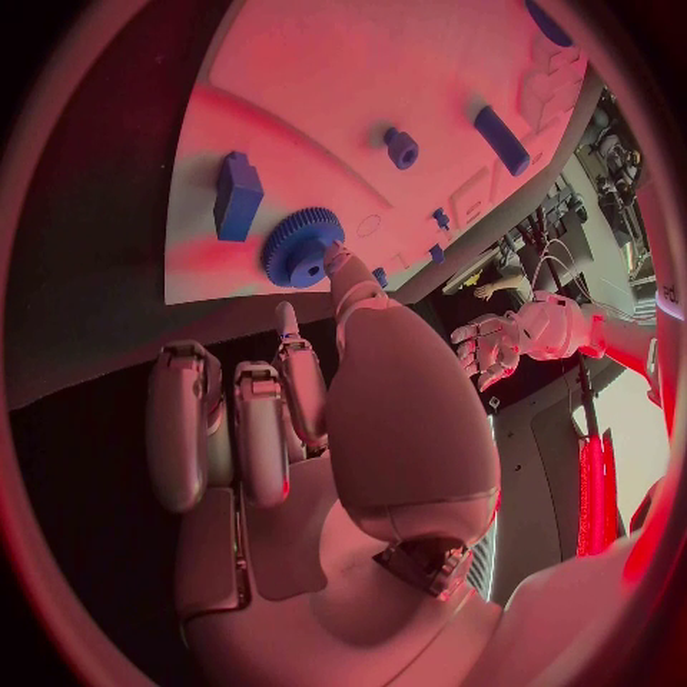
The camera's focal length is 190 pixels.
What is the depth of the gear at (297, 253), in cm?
11.3
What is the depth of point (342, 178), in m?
0.099
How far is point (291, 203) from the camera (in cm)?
9.9
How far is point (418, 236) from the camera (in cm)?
22.0
